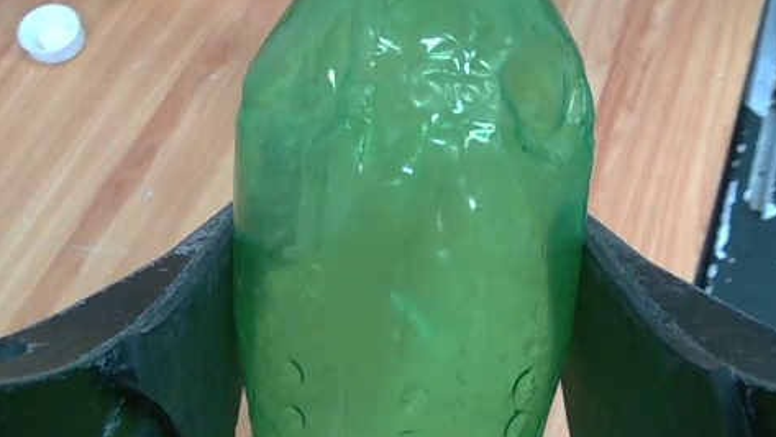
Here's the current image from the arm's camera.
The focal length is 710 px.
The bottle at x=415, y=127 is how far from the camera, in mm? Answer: 97 millimetres
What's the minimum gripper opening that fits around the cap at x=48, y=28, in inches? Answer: 1.2 inches
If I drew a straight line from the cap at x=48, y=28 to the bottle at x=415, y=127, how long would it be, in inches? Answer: 13.1 inches
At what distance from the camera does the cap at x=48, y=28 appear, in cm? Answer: 36.4 centimetres
